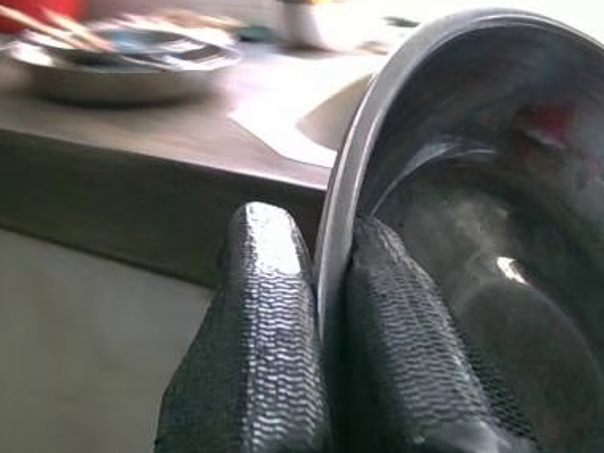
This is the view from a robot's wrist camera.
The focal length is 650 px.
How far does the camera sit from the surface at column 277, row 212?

9.1 centimetres

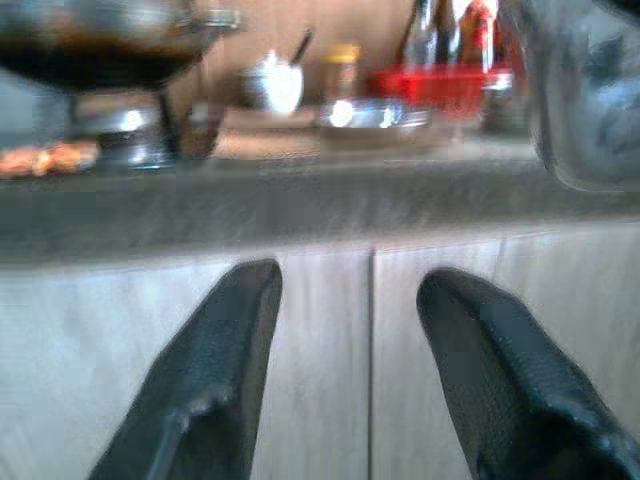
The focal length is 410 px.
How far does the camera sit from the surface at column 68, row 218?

39.3 centimetres

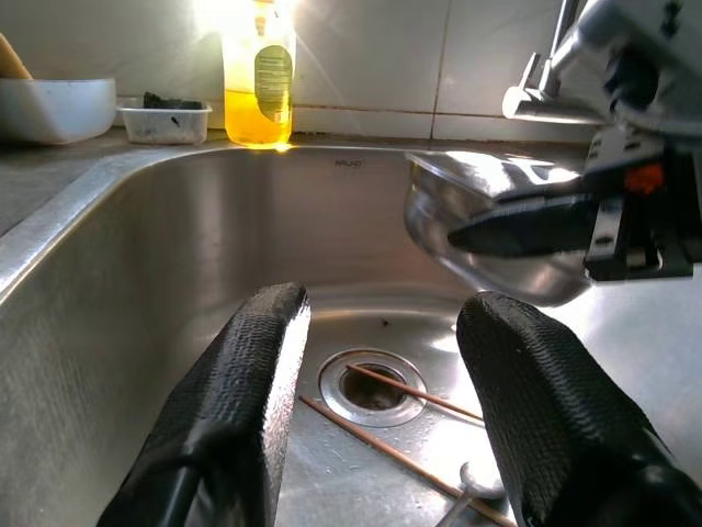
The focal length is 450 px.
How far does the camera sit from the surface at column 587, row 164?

19.6 centimetres

